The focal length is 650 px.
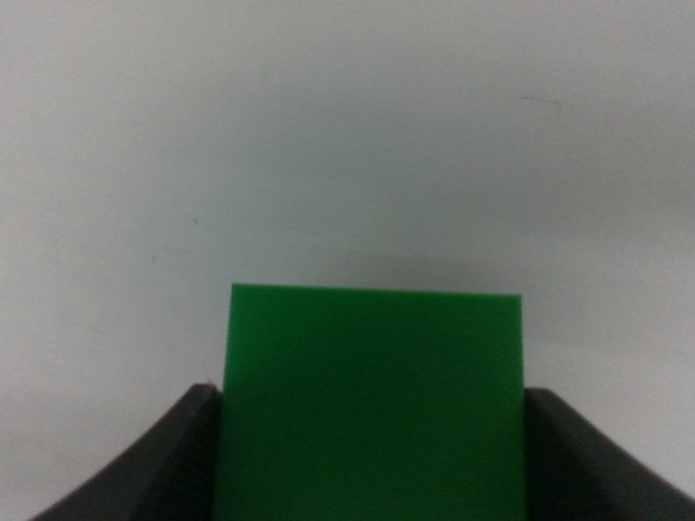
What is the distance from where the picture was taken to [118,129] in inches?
9.73

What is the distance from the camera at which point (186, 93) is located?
0.834 feet

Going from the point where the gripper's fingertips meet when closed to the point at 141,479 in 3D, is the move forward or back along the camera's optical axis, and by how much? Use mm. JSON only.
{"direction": "back", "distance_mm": 38}

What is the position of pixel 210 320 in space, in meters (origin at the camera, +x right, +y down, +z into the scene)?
(-0.048, 0.021, 0.227)

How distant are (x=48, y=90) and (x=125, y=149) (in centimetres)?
4.0

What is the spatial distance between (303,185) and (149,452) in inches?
6.56

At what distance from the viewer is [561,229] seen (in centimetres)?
24.8

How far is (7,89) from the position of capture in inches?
9.81

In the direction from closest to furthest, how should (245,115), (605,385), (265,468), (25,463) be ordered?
(265,468) < (25,463) < (605,385) < (245,115)

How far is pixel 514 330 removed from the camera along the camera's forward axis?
202mm

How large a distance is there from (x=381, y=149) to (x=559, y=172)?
69mm

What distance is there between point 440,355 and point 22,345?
16.6 cm

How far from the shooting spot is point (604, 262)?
24.5 centimetres

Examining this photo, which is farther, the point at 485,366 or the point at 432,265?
the point at 432,265

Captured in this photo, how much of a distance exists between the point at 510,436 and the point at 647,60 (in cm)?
22.0

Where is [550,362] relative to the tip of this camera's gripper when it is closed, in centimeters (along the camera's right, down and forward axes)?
(6.9, 0.3, 11.3)

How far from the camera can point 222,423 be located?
108mm

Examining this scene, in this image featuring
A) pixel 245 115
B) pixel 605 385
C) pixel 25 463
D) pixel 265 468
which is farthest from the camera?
pixel 245 115

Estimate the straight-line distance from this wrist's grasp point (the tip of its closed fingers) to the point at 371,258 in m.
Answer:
0.125

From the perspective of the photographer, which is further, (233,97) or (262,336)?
(233,97)

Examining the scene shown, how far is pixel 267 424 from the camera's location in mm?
108

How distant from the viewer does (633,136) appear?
0.262 metres

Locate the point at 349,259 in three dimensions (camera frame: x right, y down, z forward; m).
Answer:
(0.001, 0.000, 0.238)

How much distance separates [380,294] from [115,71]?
0.618ft

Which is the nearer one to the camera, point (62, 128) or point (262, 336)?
point (262, 336)

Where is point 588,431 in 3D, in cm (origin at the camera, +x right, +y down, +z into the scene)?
(3.7, 2.6, 10.1)

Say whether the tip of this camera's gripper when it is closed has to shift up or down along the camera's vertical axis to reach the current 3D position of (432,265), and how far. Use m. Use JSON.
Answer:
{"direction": "up", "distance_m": 0.031}
